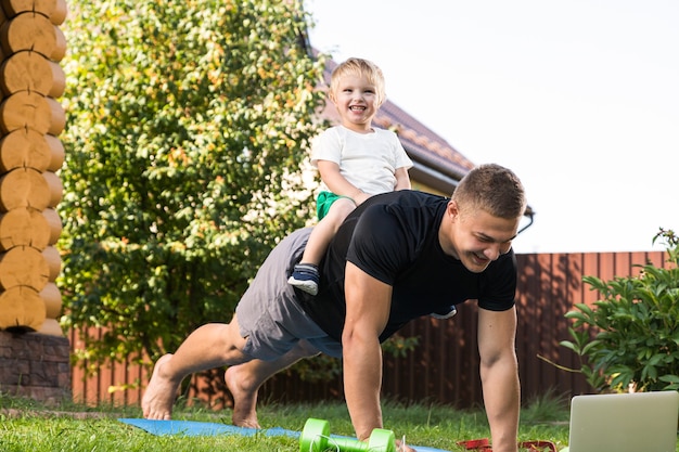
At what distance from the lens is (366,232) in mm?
3322

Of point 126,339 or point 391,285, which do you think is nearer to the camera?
point 391,285

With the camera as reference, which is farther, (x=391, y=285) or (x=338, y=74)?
(x=338, y=74)

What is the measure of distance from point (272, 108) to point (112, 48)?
6.48 feet

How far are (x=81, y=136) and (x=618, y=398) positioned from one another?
24.8ft

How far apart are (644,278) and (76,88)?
6.37 meters

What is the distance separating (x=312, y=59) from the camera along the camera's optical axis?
430 inches

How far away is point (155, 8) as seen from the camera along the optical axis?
32.1 feet

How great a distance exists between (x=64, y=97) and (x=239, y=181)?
7.48ft

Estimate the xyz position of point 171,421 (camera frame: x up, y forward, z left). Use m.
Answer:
(-0.91, 4.54, 0.78)

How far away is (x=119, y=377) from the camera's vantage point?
11070 millimetres

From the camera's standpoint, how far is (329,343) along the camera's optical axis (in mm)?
4234

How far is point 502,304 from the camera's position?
353 cm

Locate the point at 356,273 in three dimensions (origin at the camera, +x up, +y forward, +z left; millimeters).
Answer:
(-162, 3301, -57)

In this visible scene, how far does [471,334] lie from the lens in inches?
399

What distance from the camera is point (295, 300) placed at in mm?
4027

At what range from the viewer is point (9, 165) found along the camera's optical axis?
237 inches

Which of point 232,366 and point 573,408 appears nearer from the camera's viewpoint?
point 573,408

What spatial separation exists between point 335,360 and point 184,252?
202cm

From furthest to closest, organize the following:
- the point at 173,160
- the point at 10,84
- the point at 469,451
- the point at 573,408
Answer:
the point at 173,160
the point at 10,84
the point at 469,451
the point at 573,408

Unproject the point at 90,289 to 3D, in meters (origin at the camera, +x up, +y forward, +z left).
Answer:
(-0.63, 9.62, 2.46)

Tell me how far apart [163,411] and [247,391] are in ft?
1.41

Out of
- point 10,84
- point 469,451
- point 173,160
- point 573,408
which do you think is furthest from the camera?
point 173,160
